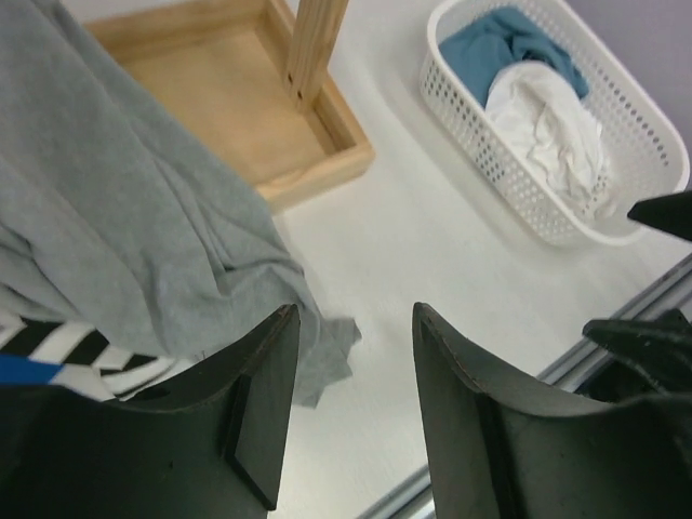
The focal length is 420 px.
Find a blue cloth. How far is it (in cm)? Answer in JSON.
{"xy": [503, 38], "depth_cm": 56.0}
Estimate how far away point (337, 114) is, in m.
0.452
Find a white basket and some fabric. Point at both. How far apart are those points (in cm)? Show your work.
White basket: pixel (650, 161), depth ~ 56.1 cm
Fabric: pixel (133, 237), depth ~ 30.7 cm
Gap across the image ~ 57.3 cm
Depth gap = 56.1 - 30.7 = 25.4 cm
Distance = sqrt(gap across the image**2 + depth gap**2) = sqrt(57.3**2 + 25.4**2) = 62.7 cm
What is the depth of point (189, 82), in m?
0.465
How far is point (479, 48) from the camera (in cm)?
55.1
